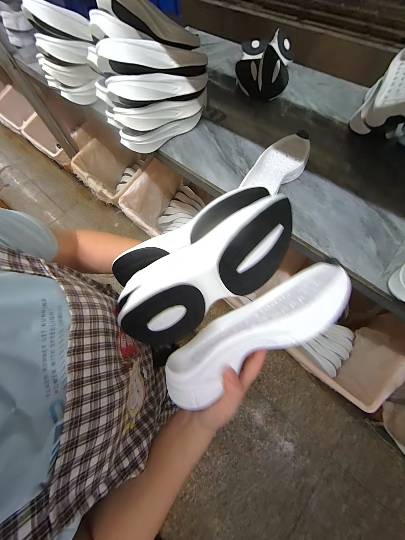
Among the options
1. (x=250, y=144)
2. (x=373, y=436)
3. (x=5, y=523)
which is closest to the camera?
(x=5, y=523)

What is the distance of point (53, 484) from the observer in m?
0.150

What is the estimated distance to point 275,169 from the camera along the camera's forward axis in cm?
50.9

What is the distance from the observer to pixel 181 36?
0.517 meters

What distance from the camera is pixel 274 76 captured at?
619mm

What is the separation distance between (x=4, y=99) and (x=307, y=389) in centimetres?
310.3

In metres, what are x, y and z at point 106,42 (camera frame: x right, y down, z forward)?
(-0.195, -0.463, 0.405)

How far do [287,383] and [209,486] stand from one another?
62.1cm

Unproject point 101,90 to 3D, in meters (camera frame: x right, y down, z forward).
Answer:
(-0.261, -0.465, 0.515)

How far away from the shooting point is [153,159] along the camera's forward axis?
109.2 centimetres

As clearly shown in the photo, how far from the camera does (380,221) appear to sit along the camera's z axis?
445mm

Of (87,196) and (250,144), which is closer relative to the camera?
(250,144)

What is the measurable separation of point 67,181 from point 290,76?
76.40 inches

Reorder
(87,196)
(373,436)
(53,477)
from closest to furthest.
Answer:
(53,477) < (373,436) < (87,196)

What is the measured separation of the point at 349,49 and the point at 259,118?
915mm

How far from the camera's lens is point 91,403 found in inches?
7.45

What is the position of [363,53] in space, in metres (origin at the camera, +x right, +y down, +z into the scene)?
(0.804, -1.083, 0.995)

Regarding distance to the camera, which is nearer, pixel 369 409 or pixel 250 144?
pixel 250 144

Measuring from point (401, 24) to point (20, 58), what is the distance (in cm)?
198.5

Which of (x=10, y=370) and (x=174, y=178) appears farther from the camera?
(x=174, y=178)

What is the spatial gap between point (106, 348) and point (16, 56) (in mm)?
1412

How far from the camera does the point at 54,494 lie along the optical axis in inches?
5.89

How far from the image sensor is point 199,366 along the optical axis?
249mm
